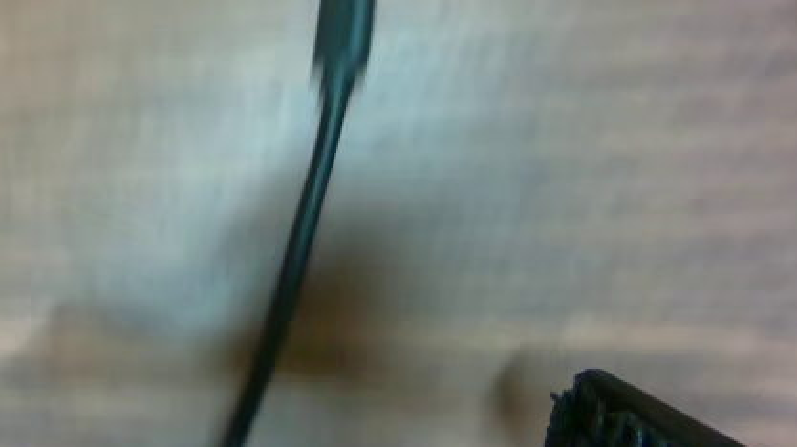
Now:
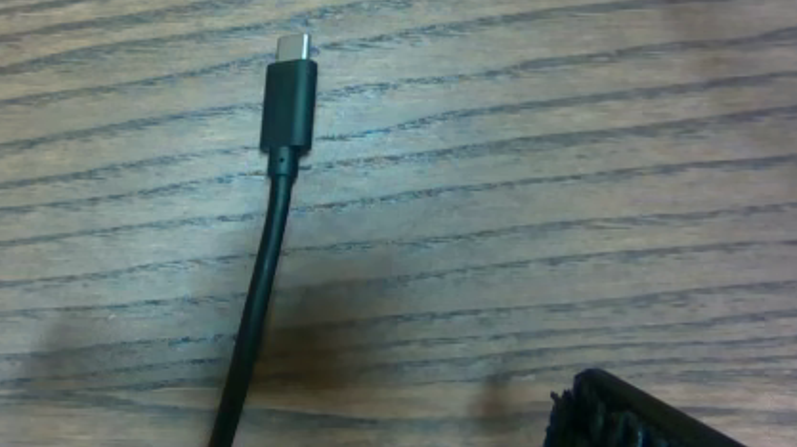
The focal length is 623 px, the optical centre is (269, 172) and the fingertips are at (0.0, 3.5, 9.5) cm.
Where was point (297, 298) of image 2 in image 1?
[330, 269]
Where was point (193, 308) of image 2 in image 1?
[222, 277]
